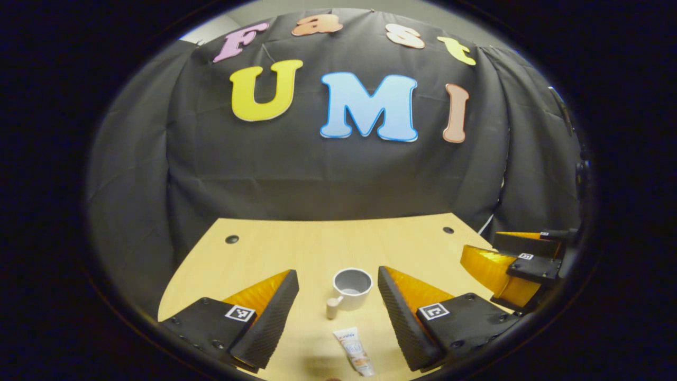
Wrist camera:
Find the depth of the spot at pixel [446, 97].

54.1 centimetres.

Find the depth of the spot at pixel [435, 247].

51.3 centimetres.

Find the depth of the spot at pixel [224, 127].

57.3 centimetres.

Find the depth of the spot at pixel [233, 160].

61.4 centimetres.

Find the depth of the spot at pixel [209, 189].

64.1 centimetres.

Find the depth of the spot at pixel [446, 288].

32.3 centimetres.

